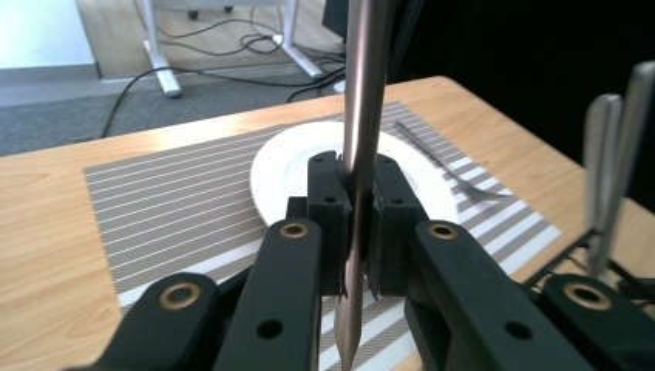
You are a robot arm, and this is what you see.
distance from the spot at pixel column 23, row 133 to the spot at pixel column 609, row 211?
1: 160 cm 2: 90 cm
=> 1
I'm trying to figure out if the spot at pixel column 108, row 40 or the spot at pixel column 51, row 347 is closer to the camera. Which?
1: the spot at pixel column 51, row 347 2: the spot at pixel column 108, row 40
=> 1
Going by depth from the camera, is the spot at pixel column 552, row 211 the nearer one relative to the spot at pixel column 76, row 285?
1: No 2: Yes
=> 1
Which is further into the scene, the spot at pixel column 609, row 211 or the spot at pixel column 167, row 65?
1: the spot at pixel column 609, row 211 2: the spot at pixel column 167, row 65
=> 2
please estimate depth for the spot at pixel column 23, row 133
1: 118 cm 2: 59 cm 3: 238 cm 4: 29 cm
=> 1
